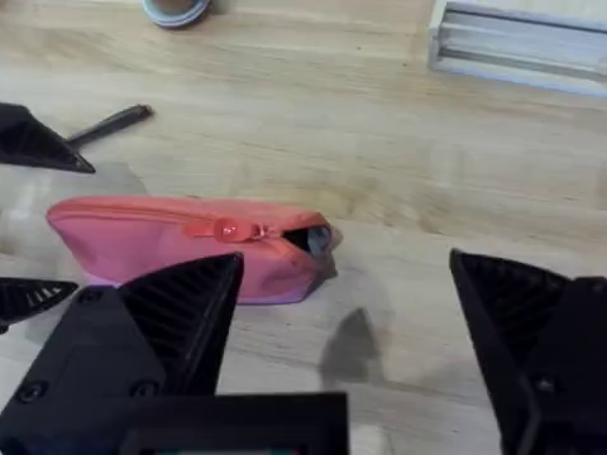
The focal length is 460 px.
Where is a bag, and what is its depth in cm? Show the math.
Location: (130, 234)
Endpoints: (53, 227), (328, 262)
Size in pixels = sqrt((328 - 53)**2 + (262 - 227)**2) = 277 px
Physical size ~ 22.6 cm
Depth = focal length * physical size / size in pixels = 460 * 22.6 / 277 = 37.5 cm
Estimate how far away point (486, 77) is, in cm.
46.0
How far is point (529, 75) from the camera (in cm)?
44.5
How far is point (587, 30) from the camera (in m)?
0.41
